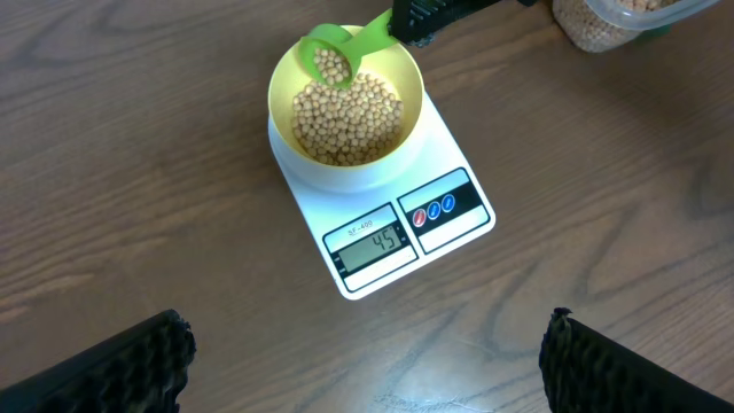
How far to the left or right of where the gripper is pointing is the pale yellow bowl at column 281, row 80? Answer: Left: 7.0 cm.
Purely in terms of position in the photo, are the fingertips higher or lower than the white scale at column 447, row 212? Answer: Lower.
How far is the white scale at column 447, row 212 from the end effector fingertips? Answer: Approximately 24.4 cm.
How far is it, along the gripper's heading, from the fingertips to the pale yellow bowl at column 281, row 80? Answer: Approximately 23.9 cm.
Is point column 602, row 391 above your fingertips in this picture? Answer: No.
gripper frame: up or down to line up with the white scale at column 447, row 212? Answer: Down.
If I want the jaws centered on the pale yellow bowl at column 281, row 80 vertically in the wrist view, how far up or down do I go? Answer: Up: 3.2 cm.
